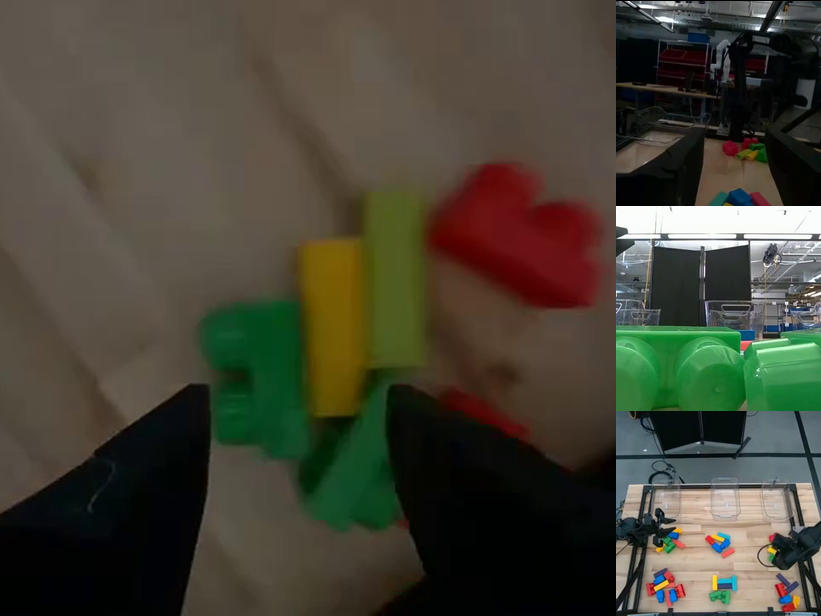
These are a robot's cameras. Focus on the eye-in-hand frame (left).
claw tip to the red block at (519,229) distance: 14.6 centimetres
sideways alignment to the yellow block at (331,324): right: 2.3 centimetres
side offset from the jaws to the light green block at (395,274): right: 4.9 centimetres
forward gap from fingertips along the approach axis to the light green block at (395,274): 12.3 centimetres
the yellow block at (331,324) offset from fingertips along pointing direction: 11.6 centimetres
